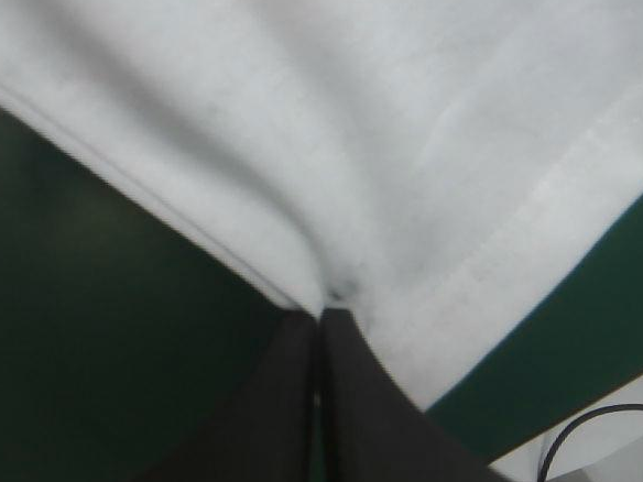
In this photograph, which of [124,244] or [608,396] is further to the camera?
[608,396]

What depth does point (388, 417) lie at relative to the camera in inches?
3.07

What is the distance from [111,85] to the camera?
0.103 m

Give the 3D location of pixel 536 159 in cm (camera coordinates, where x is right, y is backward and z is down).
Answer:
(5.2, -13.2, -2.0)

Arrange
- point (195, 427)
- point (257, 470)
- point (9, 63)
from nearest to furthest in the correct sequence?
point (257, 470), point (9, 63), point (195, 427)

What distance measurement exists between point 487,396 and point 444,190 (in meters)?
0.065

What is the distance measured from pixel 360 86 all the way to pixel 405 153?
0.064 ft

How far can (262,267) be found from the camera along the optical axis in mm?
121

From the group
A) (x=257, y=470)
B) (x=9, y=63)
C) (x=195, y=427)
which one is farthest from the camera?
(x=195, y=427)

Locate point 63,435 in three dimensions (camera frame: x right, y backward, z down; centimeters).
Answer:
(-6.4, -13.9, 4.8)

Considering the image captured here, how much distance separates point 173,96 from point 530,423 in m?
0.135

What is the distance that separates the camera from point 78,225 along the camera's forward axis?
0.116 meters

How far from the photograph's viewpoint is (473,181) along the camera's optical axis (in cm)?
13.0

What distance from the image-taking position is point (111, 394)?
0.446 ft

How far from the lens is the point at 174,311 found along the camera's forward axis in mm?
128

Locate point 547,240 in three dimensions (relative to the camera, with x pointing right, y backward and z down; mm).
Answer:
(56, -137, 0)

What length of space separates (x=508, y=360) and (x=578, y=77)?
0.251ft

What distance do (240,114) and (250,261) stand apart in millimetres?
32

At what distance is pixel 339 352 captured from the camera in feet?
0.316

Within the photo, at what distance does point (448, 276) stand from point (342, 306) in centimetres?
2.8

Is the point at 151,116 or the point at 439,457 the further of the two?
the point at 151,116

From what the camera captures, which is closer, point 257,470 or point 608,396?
point 257,470

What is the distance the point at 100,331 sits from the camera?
0.419 ft
